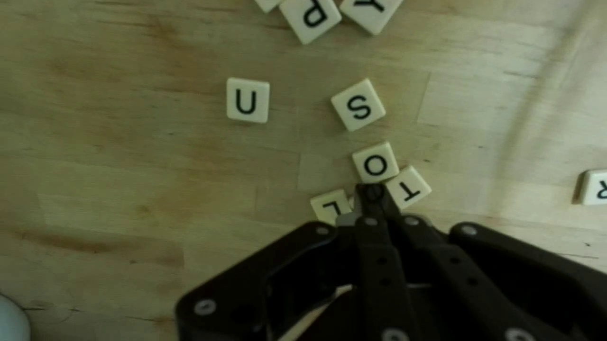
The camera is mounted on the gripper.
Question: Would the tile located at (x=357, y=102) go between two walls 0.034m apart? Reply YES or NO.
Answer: YES

